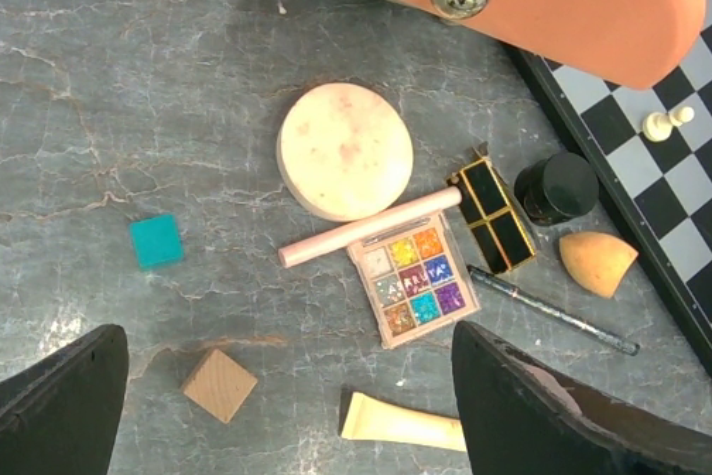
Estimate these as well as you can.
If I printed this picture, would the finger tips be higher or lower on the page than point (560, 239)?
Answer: lower
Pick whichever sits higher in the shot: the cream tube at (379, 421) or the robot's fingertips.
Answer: the robot's fingertips
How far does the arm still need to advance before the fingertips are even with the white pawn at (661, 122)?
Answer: about 27.1 cm
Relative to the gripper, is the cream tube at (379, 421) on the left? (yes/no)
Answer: no
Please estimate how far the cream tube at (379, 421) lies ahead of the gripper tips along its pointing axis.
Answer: about 7.9 cm
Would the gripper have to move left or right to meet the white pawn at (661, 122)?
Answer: right
